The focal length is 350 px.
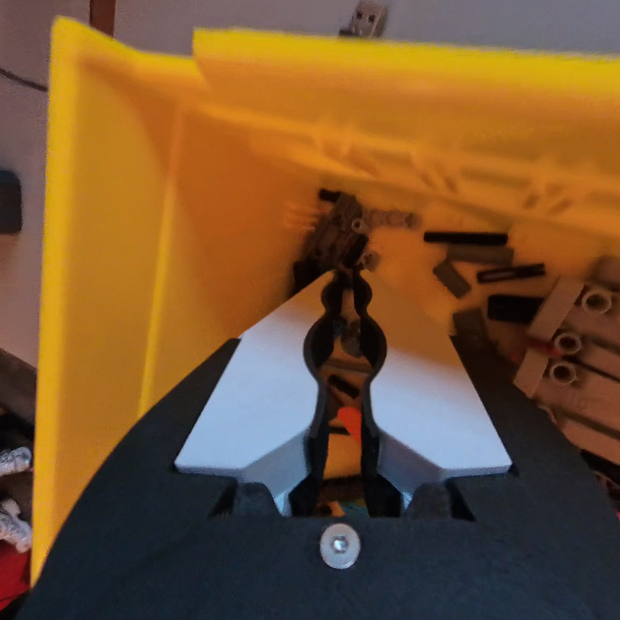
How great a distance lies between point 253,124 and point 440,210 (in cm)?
7.8

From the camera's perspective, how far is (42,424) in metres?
0.098

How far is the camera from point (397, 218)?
0.456ft

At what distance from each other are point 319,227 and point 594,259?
10.5 centimetres

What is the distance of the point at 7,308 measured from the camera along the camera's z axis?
1.009 feet

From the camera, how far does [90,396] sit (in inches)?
3.96

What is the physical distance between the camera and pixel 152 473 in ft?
0.224

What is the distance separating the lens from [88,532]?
0.061m

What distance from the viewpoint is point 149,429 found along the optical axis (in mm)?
77

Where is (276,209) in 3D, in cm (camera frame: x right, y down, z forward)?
(-1.1, -3.8, 13.2)

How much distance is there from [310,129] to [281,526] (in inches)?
2.96

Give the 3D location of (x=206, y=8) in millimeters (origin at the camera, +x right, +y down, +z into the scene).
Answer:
(-48, -147, 174)

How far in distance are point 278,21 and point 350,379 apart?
0.545ft

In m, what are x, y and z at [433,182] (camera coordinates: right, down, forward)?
(0.033, -0.033, 0.086)

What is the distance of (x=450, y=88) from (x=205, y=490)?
73 millimetres

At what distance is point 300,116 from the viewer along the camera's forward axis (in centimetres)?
6.9

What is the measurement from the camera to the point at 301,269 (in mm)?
152

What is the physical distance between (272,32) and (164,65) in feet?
0.387
